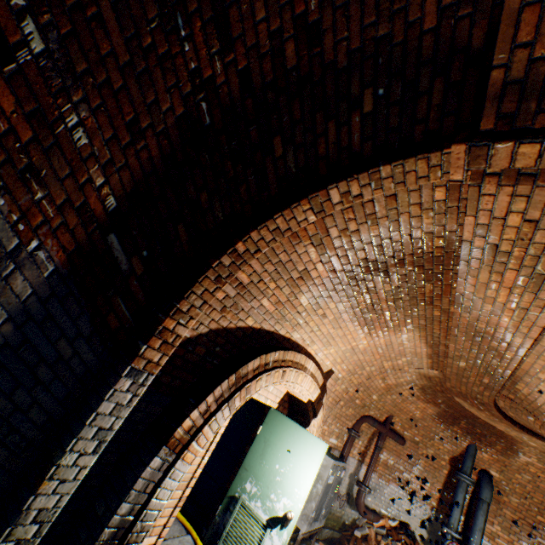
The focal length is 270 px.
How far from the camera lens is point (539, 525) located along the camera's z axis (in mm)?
6859

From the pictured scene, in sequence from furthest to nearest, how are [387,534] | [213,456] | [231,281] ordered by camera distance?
[387,534] → [213,456] → [231,281]

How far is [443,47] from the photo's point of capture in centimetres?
176

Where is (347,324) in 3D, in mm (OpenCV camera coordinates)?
(1136, 786, 4156)

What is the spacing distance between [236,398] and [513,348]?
11.5 feet

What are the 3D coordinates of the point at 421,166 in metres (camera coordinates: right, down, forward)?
(1.12, -0.80, 2.05)

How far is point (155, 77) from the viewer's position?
1.81 metres

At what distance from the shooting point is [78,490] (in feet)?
7.20

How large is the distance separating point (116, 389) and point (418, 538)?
974 cm

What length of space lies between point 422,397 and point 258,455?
508cm

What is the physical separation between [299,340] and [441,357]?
3.04 meters

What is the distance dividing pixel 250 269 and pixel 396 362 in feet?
14.7

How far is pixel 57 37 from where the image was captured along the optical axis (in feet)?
4.90

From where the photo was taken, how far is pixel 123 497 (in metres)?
2.20

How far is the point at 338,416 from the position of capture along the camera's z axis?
6492 millimetres

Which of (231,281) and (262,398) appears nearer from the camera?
(231,281)

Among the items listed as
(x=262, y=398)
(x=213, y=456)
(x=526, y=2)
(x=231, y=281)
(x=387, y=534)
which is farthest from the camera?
(x=387, y=534)

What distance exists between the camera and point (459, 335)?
3.86m

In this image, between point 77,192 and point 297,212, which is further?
point 297,212

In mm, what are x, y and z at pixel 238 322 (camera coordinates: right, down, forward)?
(-375, 555, 3037)

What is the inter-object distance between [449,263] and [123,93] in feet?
10.6

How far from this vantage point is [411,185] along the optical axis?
2197 mm

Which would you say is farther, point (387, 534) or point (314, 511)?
point (387, 534)
